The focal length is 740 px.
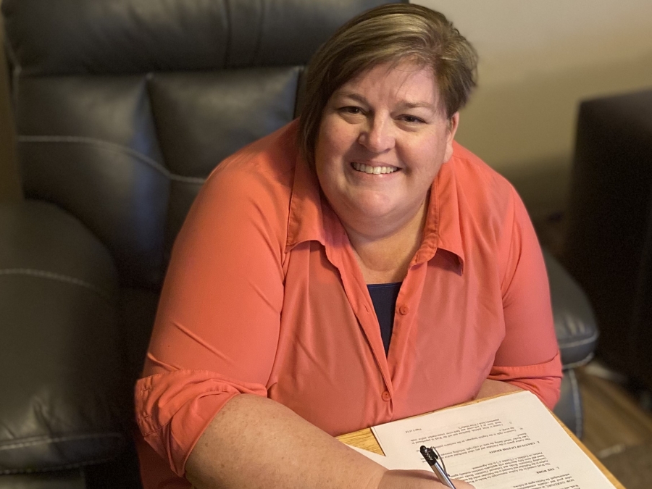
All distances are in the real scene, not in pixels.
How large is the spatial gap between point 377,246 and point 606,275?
1.12 metres

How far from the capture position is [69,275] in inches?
50.9

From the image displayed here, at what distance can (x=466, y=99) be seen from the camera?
105cm

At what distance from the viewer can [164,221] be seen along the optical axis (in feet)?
5.15

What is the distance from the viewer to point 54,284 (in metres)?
1.25

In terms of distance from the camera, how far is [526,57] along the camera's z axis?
223 cm

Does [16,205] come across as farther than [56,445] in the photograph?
Yes

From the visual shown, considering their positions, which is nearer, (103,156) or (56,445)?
(56,445)

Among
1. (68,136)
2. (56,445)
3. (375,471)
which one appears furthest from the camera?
(68,136)

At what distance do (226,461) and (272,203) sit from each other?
0.35 metres

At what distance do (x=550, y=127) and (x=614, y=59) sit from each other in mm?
297

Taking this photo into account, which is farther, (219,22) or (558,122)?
(558,122)

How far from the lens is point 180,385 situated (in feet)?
3.06

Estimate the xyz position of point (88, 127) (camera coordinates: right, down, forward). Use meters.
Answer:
(-0.47, -0.23, 1.47)

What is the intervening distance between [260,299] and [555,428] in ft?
1.40

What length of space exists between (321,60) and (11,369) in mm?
626

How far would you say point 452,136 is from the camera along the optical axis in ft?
3.51

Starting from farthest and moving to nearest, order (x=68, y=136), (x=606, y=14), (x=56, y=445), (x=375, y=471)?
1. (x=606, y=14)
2. (x=68, y=136)
3. (x=56, y=445)
4. (x=375, y=471)

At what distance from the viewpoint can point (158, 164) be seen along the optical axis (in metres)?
1.54

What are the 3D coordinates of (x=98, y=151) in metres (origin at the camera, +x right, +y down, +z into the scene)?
(-0.45, -0.19, 1.48)

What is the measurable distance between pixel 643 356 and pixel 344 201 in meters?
1.27

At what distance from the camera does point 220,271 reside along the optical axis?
3.18 ft

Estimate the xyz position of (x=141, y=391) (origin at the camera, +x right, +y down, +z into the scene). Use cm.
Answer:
(-24, 19, 96)
